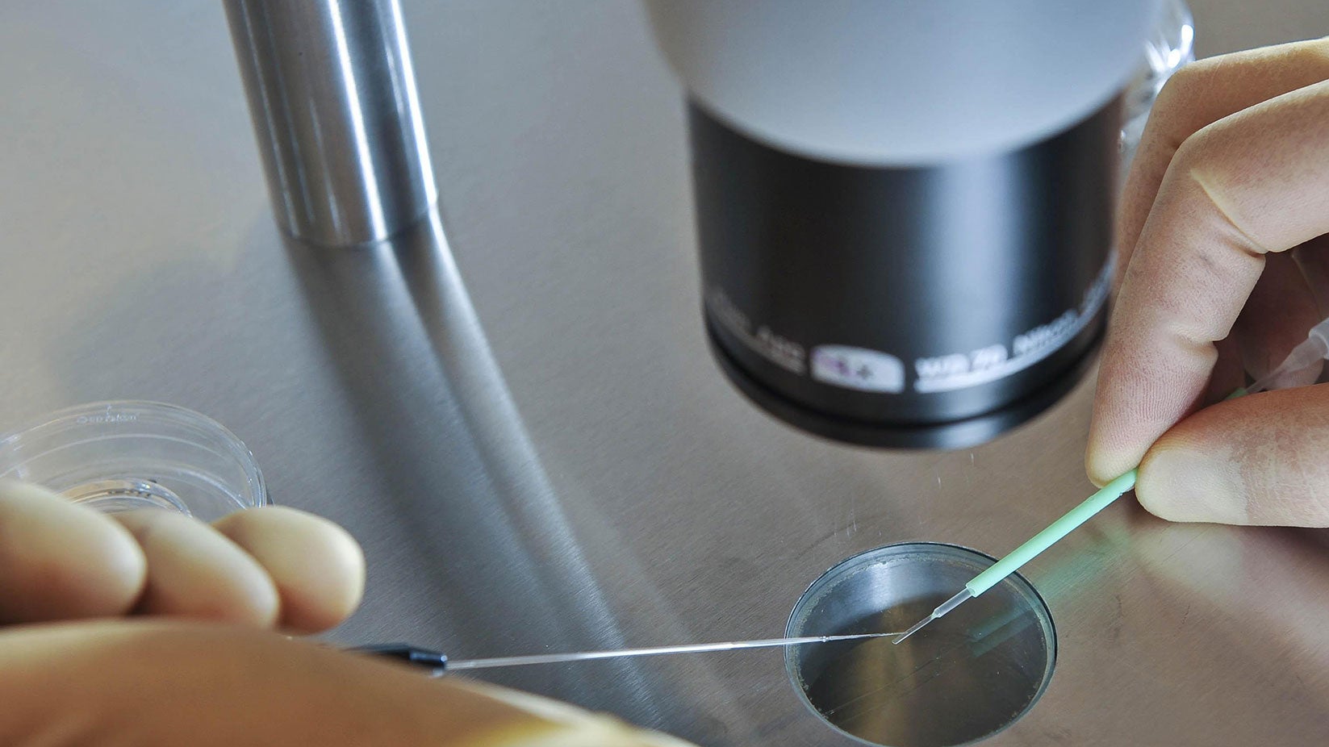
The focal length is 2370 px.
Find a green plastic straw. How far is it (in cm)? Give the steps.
Position in the image: (1051, 534)
Endpoints: (969, 592), (1134, 475)
Size in pixels = √((1134 − 969)² + (592 − 475)²) = 202 px
Physical size ≈ 3.6 cm
Distance = focal length × physical size / size in pixels = 2370 × 3.6 / 202 = 42.2 cm
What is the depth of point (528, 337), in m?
0.462
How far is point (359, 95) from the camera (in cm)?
44.7
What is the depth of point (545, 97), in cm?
50.9
